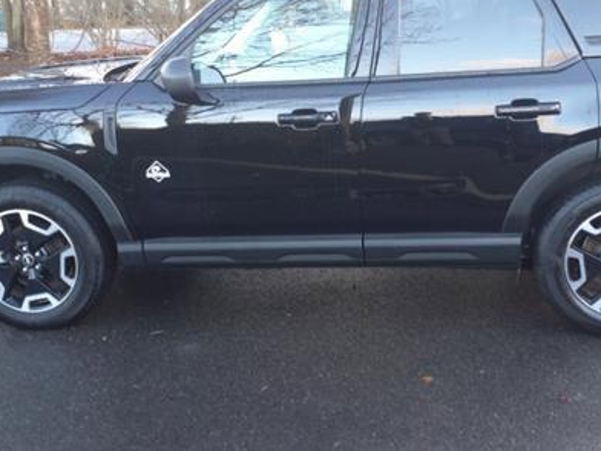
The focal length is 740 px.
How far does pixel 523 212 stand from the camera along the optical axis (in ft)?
11.2

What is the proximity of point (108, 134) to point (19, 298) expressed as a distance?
104cm

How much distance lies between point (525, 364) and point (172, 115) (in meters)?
2.01

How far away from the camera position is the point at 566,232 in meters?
3.40

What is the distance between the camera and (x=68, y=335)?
13.1 feet

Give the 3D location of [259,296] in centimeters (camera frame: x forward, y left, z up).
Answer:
(428, 23, -40)

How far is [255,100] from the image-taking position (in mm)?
3490

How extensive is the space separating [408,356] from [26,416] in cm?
170

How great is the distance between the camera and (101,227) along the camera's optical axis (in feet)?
12.8

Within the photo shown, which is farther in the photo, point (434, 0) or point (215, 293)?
point (215, 293)

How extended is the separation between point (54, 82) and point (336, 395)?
7.23 feet

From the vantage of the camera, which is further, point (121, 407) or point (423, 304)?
point (423, 304)

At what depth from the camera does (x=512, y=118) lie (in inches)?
129

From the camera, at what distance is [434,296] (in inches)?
162

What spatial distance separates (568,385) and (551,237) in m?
0.68

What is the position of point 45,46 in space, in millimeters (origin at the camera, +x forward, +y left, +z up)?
(14891, 5024, 3539)

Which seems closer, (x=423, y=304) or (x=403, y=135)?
(x=403, y=135)

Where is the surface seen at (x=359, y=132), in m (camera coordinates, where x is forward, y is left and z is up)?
(3.41, -0.27, 0.43)

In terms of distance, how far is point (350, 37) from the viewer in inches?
136

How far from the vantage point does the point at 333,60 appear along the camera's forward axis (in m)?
3.48

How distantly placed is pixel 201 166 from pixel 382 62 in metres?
1.00
